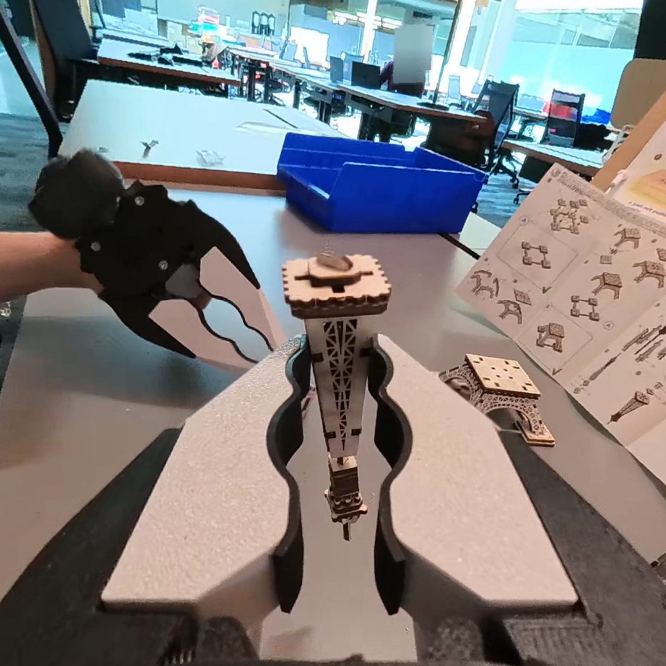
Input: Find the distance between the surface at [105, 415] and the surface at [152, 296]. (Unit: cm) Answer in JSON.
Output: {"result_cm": 8.5}
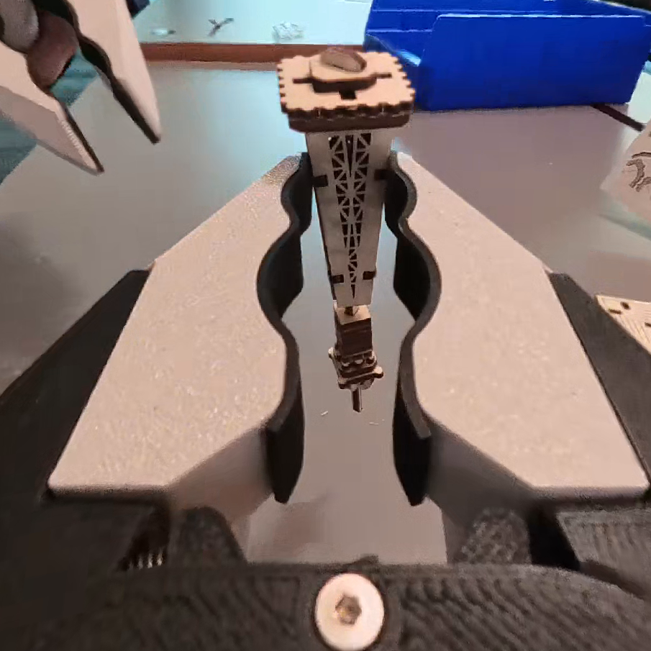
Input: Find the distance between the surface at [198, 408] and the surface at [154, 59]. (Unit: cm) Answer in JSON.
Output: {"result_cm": 79.3}
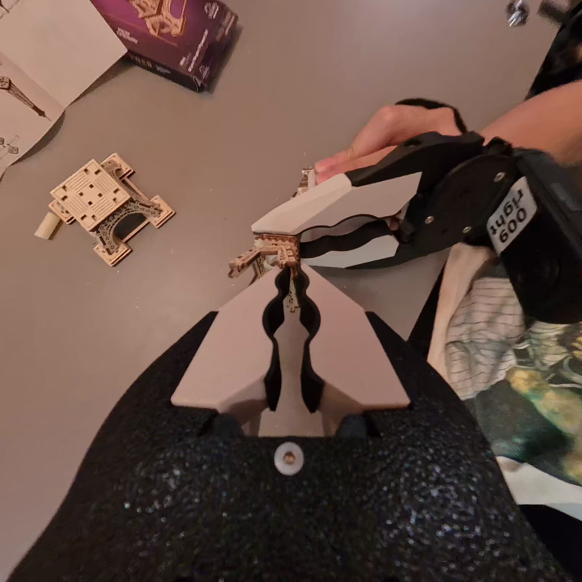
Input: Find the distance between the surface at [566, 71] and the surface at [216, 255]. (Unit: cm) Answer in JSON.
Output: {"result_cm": 160.9}
